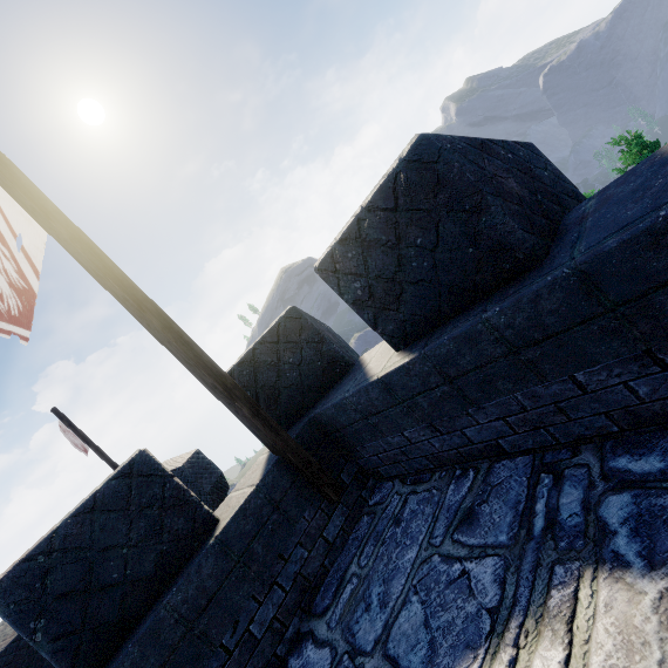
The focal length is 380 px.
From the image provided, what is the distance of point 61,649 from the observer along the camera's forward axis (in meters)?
2.57

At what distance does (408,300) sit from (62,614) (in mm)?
3370

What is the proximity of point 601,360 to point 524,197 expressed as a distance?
104 centimetres

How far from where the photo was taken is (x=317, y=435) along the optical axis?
12.8 feet

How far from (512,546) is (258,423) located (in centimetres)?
225

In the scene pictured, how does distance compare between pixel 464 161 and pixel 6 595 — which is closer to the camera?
pixel 464 161

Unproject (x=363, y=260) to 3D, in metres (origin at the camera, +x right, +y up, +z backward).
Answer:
(0.21, 0.53, -2.72)

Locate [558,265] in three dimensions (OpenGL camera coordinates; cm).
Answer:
(111, 34, -190)

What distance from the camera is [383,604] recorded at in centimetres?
257

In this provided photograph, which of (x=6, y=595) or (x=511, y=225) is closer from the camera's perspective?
(x=511, y=225)

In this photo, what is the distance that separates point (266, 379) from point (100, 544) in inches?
81.3

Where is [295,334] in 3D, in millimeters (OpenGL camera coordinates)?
(-430, -6, -4167)

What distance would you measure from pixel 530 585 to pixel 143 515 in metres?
2.88

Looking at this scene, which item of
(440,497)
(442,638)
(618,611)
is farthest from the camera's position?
(440,497)

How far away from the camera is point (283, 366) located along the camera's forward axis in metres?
4.21

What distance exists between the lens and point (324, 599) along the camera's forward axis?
314 centimetres

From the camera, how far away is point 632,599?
1.55 meters

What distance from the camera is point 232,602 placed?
116 inches

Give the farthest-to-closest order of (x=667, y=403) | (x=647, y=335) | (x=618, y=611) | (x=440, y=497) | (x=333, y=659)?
(x=440, y=497) > (x=333, y=659) > (x=667, y=403) > (x=647, y=335) > (x=618, y=611)

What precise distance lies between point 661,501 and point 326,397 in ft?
9.06

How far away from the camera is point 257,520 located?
10.8 feet

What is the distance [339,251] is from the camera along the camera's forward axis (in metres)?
2.79

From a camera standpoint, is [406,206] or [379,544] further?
[379,544]
